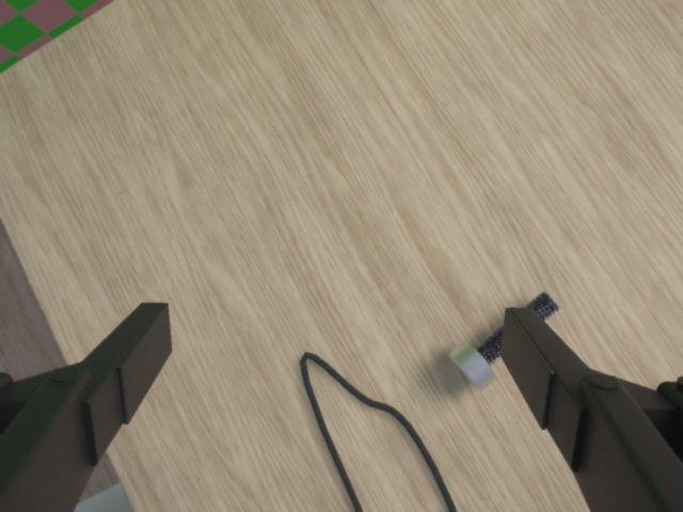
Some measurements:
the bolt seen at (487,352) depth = 35.7 cm
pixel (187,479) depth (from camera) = 39.4 cm
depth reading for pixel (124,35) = 44.4 cm
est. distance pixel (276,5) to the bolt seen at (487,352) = 29.1 cm
